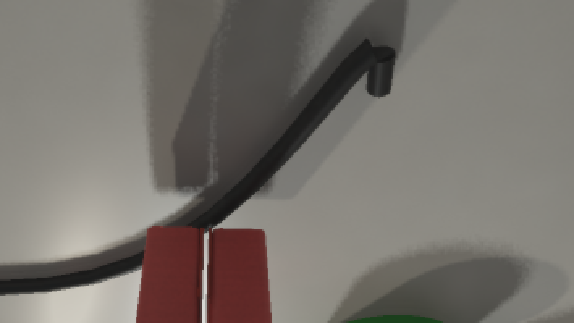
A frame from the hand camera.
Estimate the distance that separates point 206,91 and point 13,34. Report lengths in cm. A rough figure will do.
About 4 cm
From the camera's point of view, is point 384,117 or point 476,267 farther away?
Point 476,267
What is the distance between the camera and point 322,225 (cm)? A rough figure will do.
About 14 cm
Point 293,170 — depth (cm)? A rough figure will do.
About 12 cm
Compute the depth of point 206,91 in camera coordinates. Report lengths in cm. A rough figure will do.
About 10 cm
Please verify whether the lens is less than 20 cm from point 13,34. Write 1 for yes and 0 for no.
1
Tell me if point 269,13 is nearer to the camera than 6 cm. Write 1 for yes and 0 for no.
0
